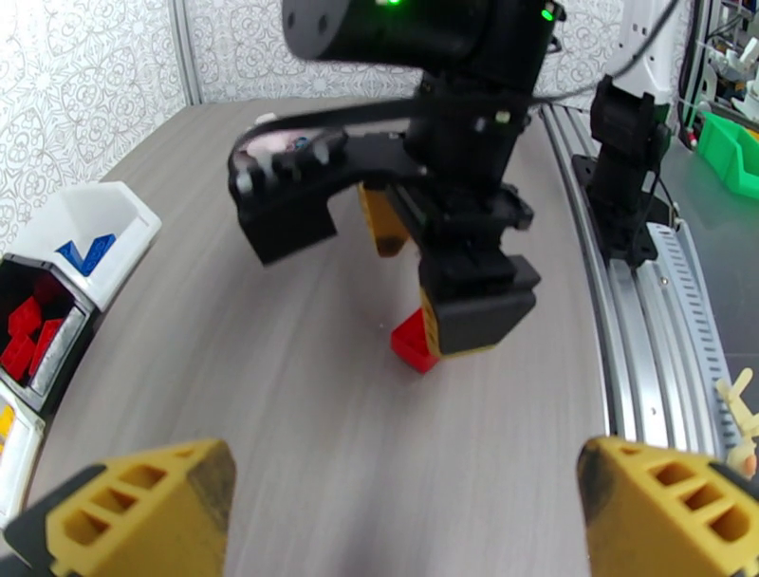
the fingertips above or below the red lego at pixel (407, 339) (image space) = below
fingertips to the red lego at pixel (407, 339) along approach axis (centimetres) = 16.0
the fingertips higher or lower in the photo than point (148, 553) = higher
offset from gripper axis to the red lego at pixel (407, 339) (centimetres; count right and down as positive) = [0.5, 7.7]
